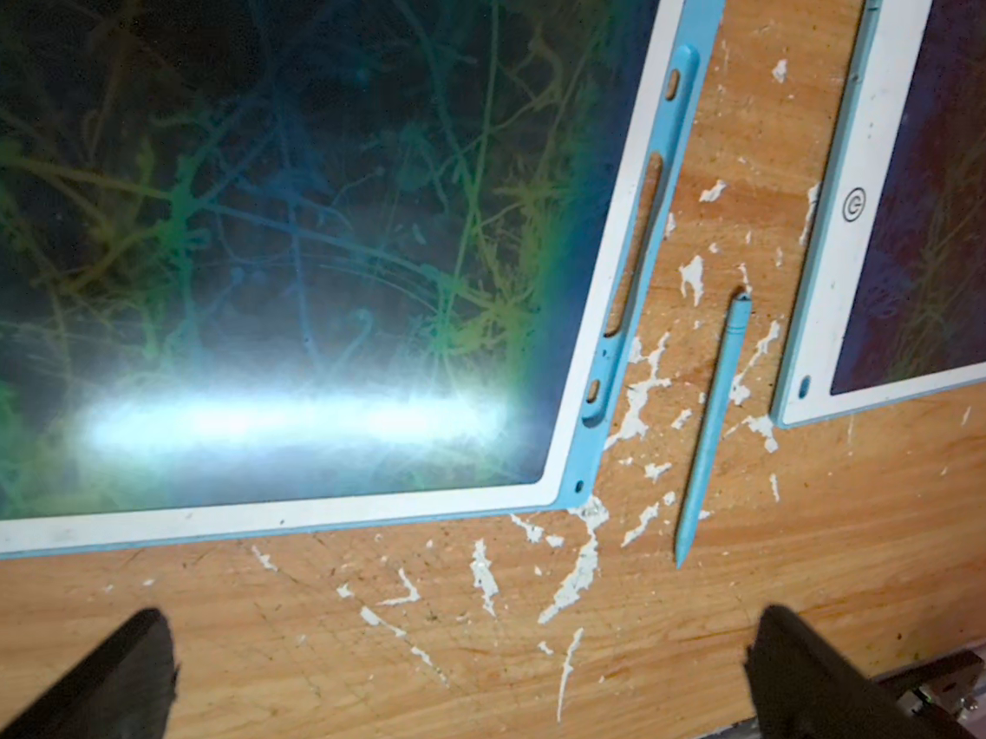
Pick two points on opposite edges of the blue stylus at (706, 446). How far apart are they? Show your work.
Real size ≈ 12.0 cm
Opposite edges: (677, 565), (745, 292)
Size in pixels = √((745 − 677)² + (565 − 292)²) = 281 px
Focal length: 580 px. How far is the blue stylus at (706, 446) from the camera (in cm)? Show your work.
Distance from the camera = focal length × real size / size in pixels = 580 × 12.0 / 281 = 24.8 cm
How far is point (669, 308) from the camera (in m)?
0.22
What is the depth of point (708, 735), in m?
0.33
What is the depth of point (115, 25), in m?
0.13
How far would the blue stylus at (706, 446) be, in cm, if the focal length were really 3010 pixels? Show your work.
Distance from the camera = focal length × real size / size in pixels = 3010 × 12.0 / 281 = 128.5 cm
